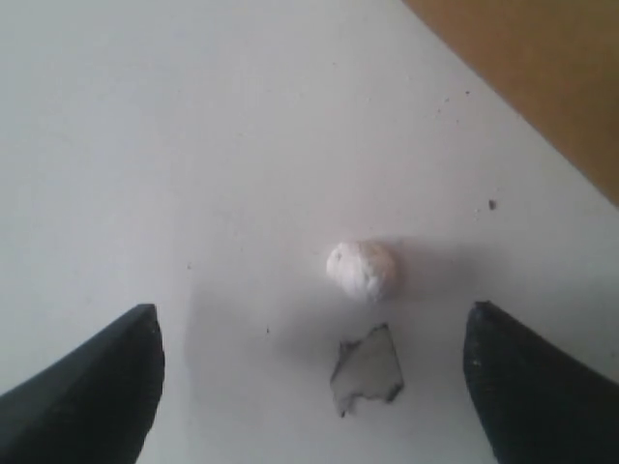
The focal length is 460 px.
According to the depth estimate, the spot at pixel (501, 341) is 9.9 centimeters from the camera.
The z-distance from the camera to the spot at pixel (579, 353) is 15.7 centimeters.
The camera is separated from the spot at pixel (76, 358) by 9.0 centimeters.
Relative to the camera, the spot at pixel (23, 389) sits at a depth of 8.0 centimeters.
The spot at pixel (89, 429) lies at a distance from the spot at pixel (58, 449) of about 1.1 centimeters.
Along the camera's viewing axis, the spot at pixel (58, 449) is 7.2 centimeters out.
